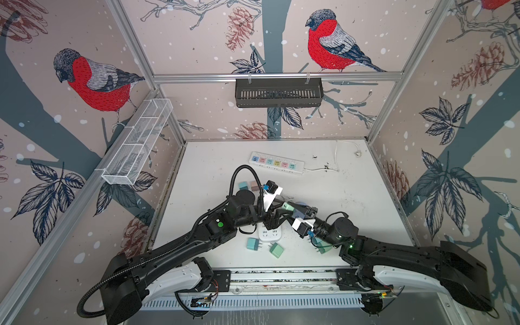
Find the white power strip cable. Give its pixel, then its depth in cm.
(346, 141), 120.0 cm
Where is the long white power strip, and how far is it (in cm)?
(275, 162), 108.8 cm
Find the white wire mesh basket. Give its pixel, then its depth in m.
(132, 157), 0.745 m
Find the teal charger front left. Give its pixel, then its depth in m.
(253, 244), 0.820 m
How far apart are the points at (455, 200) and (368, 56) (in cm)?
66.9
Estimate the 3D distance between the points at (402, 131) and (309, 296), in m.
0.850
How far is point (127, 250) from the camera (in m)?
0.798
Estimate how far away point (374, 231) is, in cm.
87.6
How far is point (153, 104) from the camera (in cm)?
92.5
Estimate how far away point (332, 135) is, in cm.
125.8
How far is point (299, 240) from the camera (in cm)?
84.7
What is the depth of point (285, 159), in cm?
110.8
